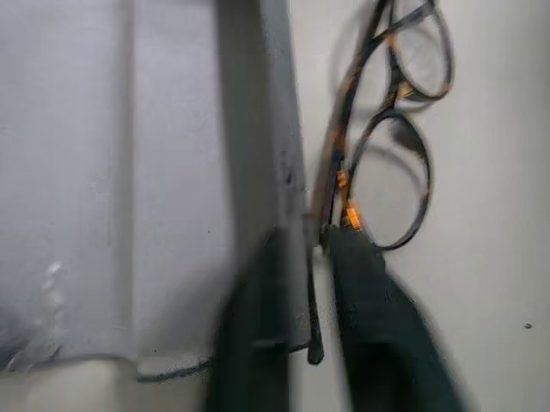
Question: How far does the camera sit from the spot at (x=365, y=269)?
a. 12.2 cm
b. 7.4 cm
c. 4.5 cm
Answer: b

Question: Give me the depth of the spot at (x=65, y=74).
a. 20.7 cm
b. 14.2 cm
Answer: b

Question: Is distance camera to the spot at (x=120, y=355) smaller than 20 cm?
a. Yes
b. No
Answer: a

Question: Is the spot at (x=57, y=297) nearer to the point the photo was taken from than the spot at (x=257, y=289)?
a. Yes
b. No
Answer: b

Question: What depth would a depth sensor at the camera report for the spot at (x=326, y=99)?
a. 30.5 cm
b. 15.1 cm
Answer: b

